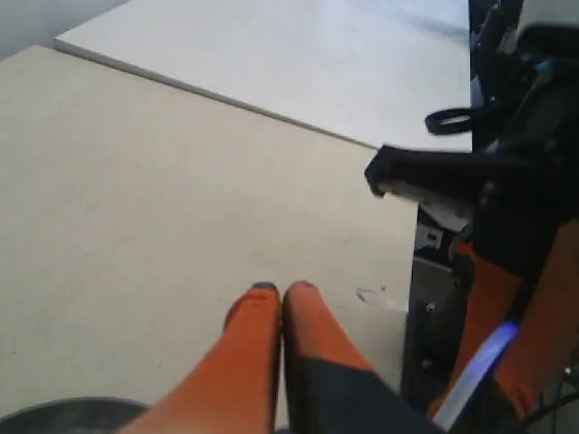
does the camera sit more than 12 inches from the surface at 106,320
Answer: Yes.
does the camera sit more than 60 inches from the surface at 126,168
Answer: No.
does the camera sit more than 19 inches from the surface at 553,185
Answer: No.
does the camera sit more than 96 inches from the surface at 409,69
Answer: No.
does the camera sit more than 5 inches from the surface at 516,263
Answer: Yes.
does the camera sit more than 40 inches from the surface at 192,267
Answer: No.
